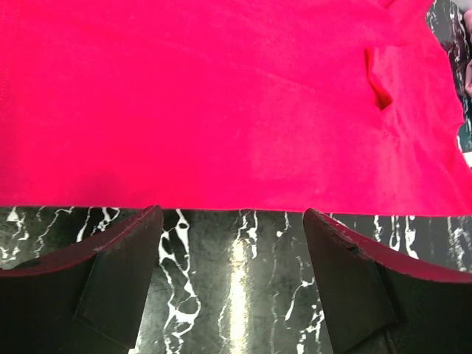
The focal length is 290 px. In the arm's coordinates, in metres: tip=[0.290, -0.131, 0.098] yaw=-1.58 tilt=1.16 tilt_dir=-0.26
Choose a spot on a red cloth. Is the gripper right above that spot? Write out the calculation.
Red cloth: at (279, 105)
Where the gripper would land: (175, 225)
Gap right in the image: about 0.099 m
Gap up in the image: about 0.127 m
Image right, in the arm's axes = (cos(yaw), sin(yaw)) = (cos(-1.58), sin(-1.58)) = (-0.009, -1.000)
Image up, in the arm's axes = (-sin(yaw), cos(yaw)) = (1.000, -0.009)
Move = gap right * image right + gap up * image up = 0.099 * (-0.009, -1.000) + 0.127 * (1.000, -0.009) = (0.126, -0.100) m
Target = tip + move = (0.290, -0.131) + (0.126, -0.100) = (0.416, -0.231) m
Length of the move = sqrt(0.126^2 + (-0.100)^2) = 0.161 m
Lined up (within 0.02 m)? 0.161 >= 0.02, so no
